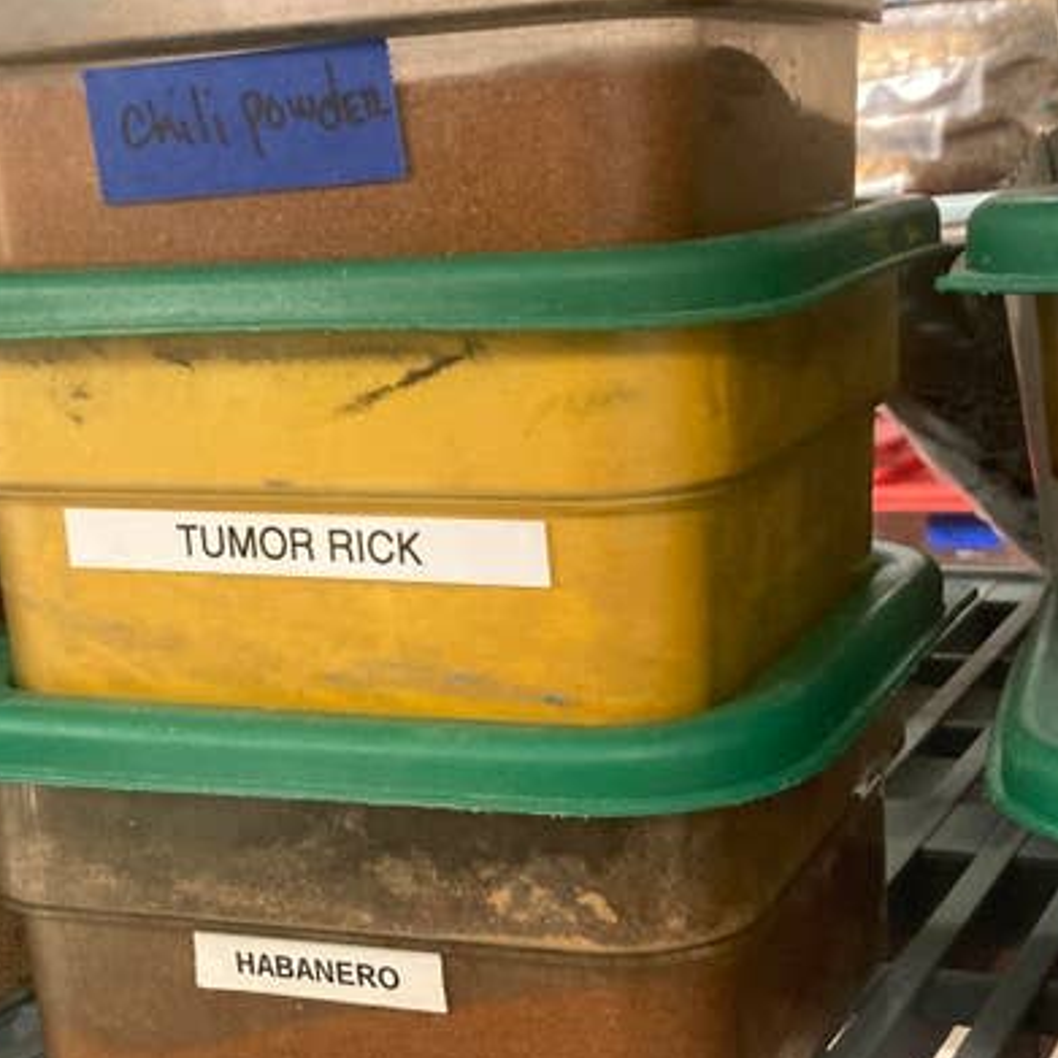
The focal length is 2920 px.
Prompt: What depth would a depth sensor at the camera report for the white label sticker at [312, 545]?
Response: 58.0 cm

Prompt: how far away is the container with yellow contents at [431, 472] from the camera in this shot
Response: 56.5 cm

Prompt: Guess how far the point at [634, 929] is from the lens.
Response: 56.9 cm

